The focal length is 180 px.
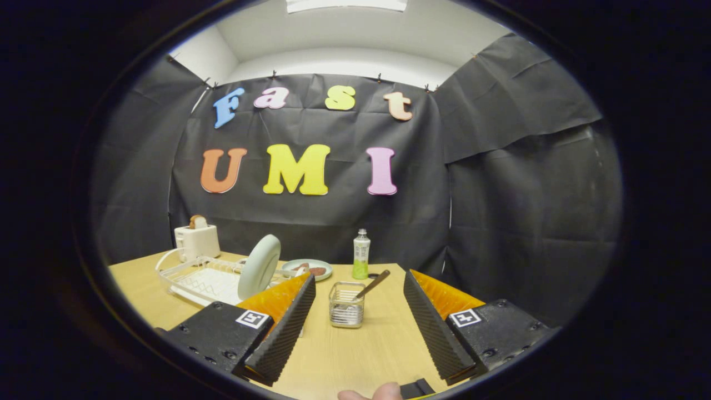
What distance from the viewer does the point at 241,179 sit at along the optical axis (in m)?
0.800

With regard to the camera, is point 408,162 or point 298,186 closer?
point 298,186

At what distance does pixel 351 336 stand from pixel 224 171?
40.94 inches

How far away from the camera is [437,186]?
1009 millimetres

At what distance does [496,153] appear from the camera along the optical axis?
0.635 metres

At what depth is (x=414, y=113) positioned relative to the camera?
1.080 meters

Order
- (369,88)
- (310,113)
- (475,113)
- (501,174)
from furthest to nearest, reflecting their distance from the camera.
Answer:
(369,88), (310,113), (475,113), (501,174)

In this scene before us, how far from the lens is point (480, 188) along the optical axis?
76.3 centimetres

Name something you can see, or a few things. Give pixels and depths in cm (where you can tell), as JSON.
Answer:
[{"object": "white wire dish rack", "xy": [200, 278]}, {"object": "wire insert", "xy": [346, 305]}, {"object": "pale wooden desk", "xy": [344, 355]}, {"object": "white cap", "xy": [362, 231], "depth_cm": 63.9}, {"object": "dark-handled spoon", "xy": [371, 285], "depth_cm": 29.9}]

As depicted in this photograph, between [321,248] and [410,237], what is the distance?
1.628 ft

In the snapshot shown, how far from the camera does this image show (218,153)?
761mm

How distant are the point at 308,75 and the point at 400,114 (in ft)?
2.516

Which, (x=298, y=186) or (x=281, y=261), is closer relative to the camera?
(x=281, y=261)

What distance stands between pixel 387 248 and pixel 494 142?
0.860 metres

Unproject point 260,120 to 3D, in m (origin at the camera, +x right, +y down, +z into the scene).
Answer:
(-0.600, -0.578, 0.835)

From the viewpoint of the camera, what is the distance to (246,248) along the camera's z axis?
77.3cm

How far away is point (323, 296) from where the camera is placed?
0.422 meters

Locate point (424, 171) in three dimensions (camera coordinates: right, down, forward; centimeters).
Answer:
(38.8, -22.8, 102.4)
